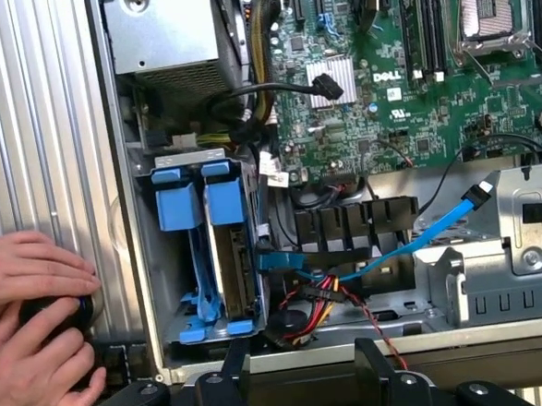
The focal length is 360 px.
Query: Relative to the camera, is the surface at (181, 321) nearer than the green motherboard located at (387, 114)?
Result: Yes
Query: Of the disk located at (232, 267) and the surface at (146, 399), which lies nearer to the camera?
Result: the surface at (146, 399)
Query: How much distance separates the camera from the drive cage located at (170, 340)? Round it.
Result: Depth: 24 cm.
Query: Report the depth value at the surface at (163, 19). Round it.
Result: 22 cm.
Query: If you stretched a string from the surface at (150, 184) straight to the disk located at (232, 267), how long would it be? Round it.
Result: Approximately 8 cm.
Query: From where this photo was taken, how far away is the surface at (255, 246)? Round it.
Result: Around 25 cm.
